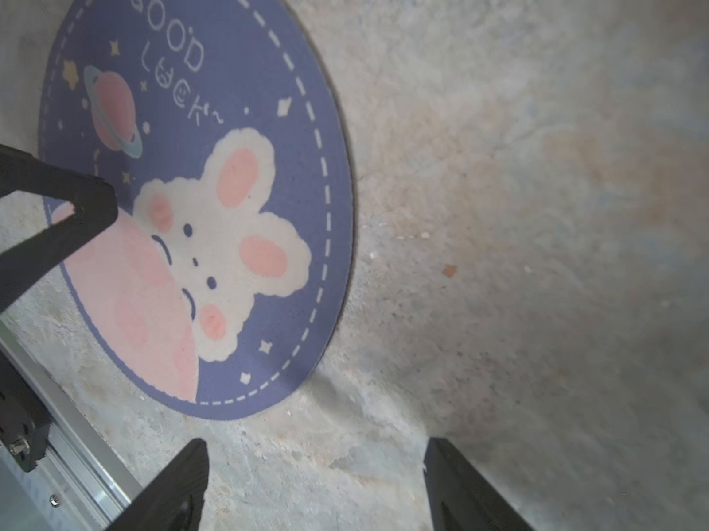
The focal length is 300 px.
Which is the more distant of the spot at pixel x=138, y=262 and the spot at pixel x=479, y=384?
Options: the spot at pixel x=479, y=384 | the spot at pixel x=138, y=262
the spot at pixel x=138, y=262
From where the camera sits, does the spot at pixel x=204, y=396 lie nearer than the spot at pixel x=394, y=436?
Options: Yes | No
No
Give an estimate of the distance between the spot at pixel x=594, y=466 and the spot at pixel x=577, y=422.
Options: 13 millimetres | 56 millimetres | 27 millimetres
13 millimetres
